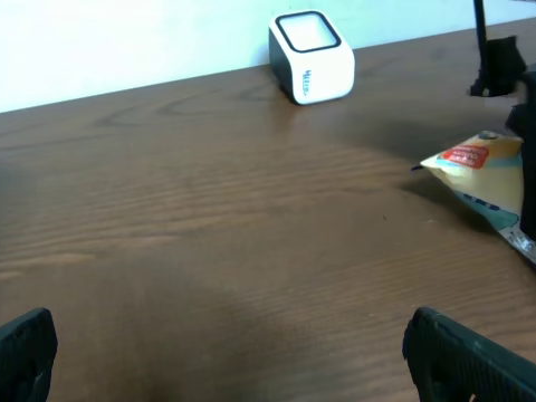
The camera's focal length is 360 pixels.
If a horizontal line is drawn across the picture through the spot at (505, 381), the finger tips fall above it.
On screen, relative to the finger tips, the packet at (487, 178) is higher.
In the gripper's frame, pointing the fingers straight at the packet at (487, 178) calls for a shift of 195 millimetres to the right and 30 millimetres down.
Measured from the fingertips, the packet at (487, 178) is 266 millimetres away.
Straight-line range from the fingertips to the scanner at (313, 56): 419 millimetres.
